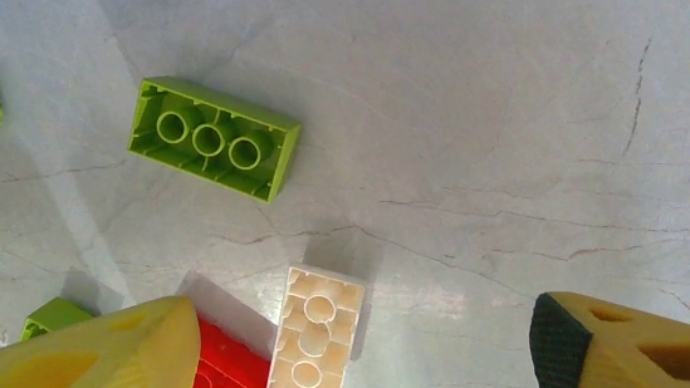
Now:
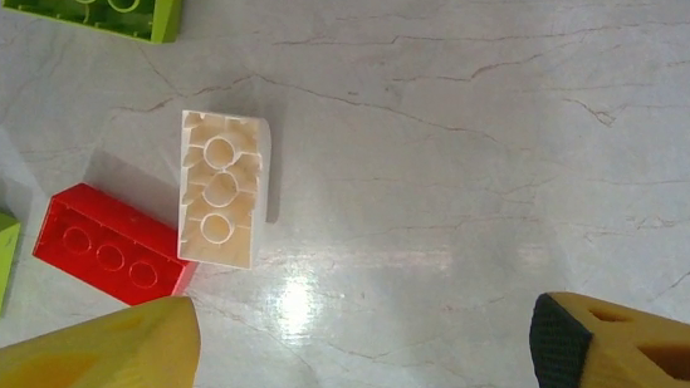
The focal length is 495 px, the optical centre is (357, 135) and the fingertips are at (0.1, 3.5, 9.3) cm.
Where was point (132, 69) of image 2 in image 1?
[236, 204]
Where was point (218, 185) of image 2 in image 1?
[311, 331]
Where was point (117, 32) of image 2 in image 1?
[235, 188]
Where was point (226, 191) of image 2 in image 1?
[318, 337]
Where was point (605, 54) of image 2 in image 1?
out of view
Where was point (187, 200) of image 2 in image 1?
[281, 342]
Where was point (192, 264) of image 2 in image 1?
out of view
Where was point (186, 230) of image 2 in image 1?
[275, 369]
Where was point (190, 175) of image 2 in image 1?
[286, 320]
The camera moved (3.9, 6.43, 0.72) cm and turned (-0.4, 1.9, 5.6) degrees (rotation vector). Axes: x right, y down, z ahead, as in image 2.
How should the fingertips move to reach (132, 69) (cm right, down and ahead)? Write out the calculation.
Match in image 1: (236, 204)
Lens distortion: small
With the camera's turn undone = (236, 204) rotated by (0.4, -1.9, -5.6) degrees = (226, 213)
Parallax in y = 213 − 69 = 144 px
Pixels from centre = 213 − 135 = 78 px
Depth = (focal length × move down − pixels from centre × move ahead) ÷ parallax = (495 × 6.43 − 78 × 0.72) ÷ 144 = (3182.85 − 56.16) ÷ 144 = 3126.69 ÷ 144 = 21.7 cm
Right of the camera = (x − centre x) × depth ÷ focal length = (132 − 357) × 21.7 ÷ 495 = -9.9 cm
Down from the camera = (y − centre y) × depth ÷ focal length = (69 − 135) × 21.7 ÷ 495 = -2.9 cm
Offset = (right, down, depth) − fingertips = (-9.9, -2.9, 21.7) − (0.1, 3.5, 9.3) = (-10.0, -6.4, 12.4) cm
If I closed now, would that point be between the fingertips? no
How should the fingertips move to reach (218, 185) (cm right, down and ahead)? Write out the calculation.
Match in image 1: (311, 331)
Lens distortion: small
With the camera's turn undone = (311, 331) rotated by (0.4, -1.9, -5.6) degrees = (314, 332)
Parallax in y = 332 − 185 = 147 px
Pixels from centre = 332 − 135 = 197 px
Depth = (focal length × move down − pixels from centre × move ahead) ÷ parallax = (495 × 6.43 − 197 × 0.72) ÷ 147 = (3182.85 − 141.84) ÷ 147 = 3041.01 ÷ 147 = 20.7 cm
Right of the camera = (x − centre x) × depth ÷ focal length = (218 − 357) × 20.7 ÷ 495 = -5.8 cm
Down from the camera = (y − centre y) × depth ÷ focal length = (185 − 135) × 20.7 ÷ 495 = 2.1 cm
Offset = (right, down, depth) − fingertips = (-5.8, 2.1, 20.7) − (0.1, 3.5, 9.3) = (-5.9, -1.4, 11.4) cm
If I closed now, would that point be between the fingertips? no
